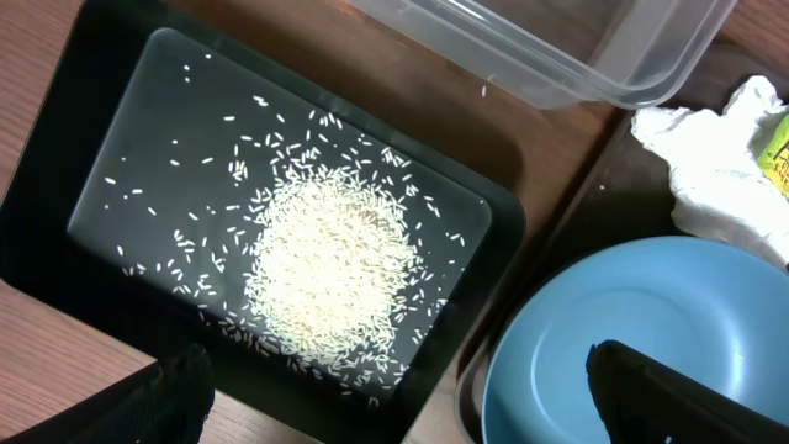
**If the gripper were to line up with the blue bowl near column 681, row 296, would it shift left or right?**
Right

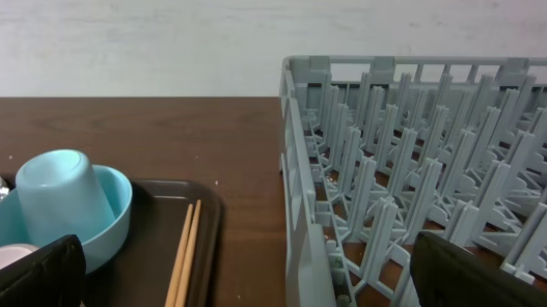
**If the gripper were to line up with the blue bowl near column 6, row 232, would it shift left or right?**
Left

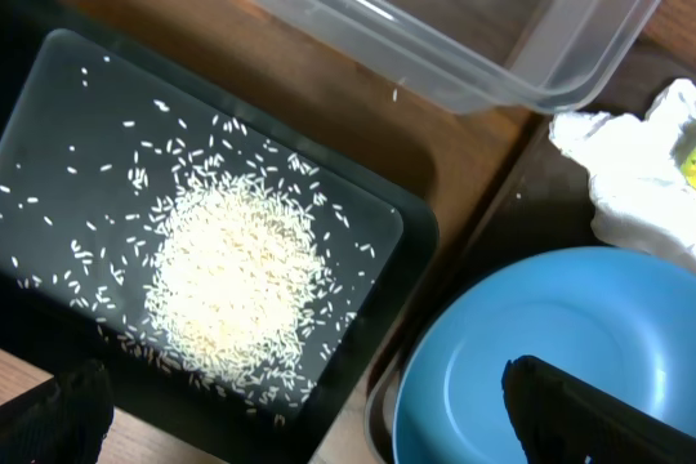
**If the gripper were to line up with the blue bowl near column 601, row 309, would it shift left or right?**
Right

